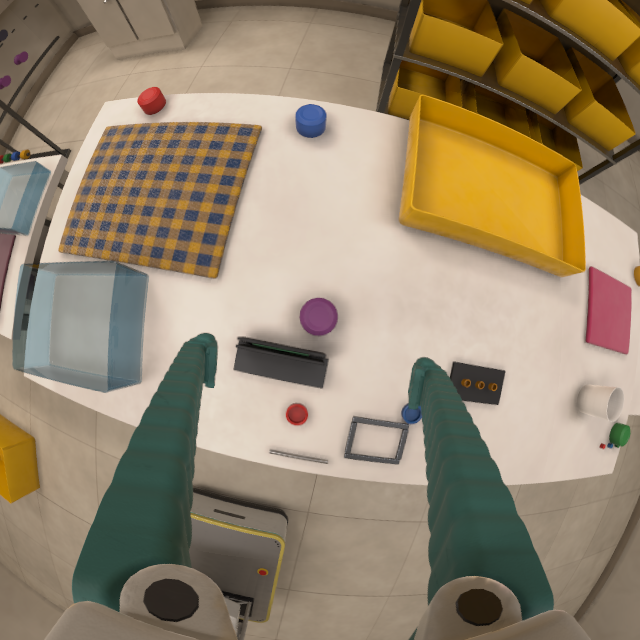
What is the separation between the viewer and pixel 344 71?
1.44m

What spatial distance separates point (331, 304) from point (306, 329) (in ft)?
0.21

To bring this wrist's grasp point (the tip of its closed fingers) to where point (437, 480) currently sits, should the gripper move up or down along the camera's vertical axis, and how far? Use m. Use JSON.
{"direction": "down", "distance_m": 0.018}

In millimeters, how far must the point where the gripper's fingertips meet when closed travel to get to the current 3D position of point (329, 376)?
304

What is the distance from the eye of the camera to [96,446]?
127.6 centimetres

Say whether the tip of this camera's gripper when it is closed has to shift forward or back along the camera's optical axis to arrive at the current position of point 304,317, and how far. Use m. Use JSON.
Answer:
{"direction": "forward", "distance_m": 0.247}

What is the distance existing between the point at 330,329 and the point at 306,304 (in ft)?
0.20

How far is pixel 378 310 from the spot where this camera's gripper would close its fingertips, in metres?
0.34

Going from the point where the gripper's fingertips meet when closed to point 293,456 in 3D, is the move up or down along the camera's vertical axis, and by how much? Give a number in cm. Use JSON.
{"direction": "down", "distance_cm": 22.5}

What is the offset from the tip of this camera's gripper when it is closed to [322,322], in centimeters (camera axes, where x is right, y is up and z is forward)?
(1.0, 4.4, 25.0)

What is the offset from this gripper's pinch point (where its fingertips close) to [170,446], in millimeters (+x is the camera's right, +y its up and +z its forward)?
(-45, 6, -210)

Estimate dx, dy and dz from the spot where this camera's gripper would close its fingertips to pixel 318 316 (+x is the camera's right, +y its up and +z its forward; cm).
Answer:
(0.3, 5.5, 25.0)

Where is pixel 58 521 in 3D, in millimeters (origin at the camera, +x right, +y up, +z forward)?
(-1777, -1369, 1222)

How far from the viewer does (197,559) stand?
3.272 ft

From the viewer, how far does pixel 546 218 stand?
2.073ft

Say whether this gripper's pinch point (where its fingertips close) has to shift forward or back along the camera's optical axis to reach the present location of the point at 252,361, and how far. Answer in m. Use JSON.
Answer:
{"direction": "forward", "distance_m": 0.286}

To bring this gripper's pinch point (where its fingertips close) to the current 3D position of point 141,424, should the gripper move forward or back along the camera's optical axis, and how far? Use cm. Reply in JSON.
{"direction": "back", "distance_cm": 20.0}

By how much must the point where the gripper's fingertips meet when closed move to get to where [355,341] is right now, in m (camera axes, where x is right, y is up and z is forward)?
(0.075, 0.006, 0.302)

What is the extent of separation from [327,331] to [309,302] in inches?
2.40

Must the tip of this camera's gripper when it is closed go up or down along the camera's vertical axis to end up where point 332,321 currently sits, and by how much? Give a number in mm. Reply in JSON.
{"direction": "up", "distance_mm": 46}
